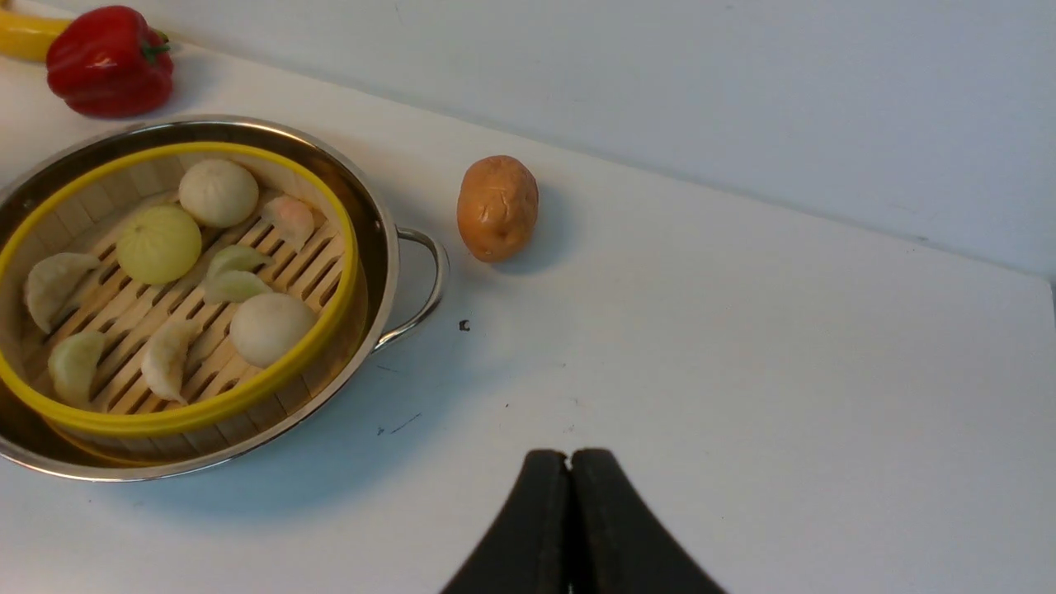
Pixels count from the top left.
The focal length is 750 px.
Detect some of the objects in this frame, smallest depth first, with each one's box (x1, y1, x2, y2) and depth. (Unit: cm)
- metal pot: [0, 116, 449, 482], 41.7 cm
- bamboo steamer basket: [0, 141, 369, 464], 42.0 cm
- white dumpling: [229, 293, 317, 368], 44.5 cm
- white dumpling: [48, 331, 106, 409], 44.7 cm
- white dumpling: [141, 320, 202, 404], 45.6 cm
- white dumpling: [25, 252, 101, 333], 47.7 cm
- white dumpling: [178, 158, 259, 229], 51.0 cm
- white dumpling: [262, 195, 315, 252], 52.6 cm
- brown potato: [457, 155, 539, 262], 54.7 cm
- red bell pepper: [46, 6, 173, 118], 59.0 cm

